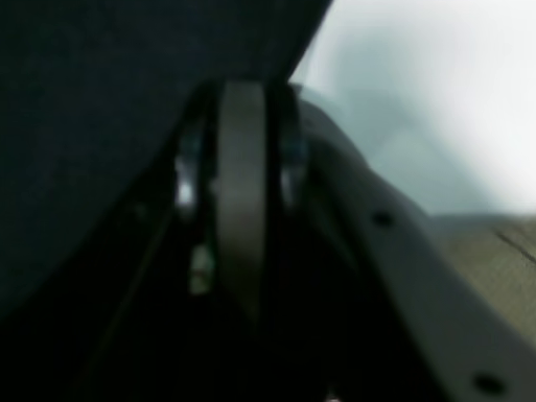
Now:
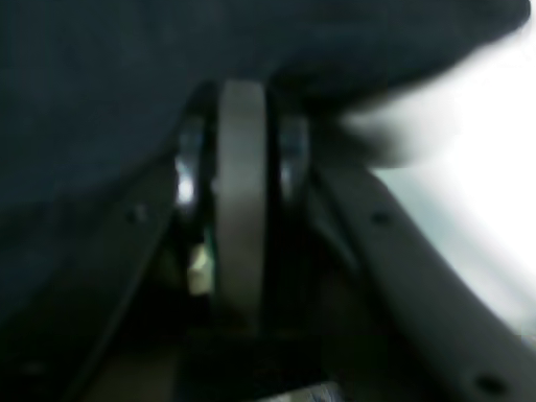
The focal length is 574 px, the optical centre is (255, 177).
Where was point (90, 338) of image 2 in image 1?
on the gripper
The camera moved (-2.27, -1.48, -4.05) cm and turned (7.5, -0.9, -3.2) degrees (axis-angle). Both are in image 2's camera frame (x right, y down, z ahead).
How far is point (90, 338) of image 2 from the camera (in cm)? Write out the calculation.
In image 1: it moves with the camera, so can't triangulate
Estimated depth ≈ 6.4 cm
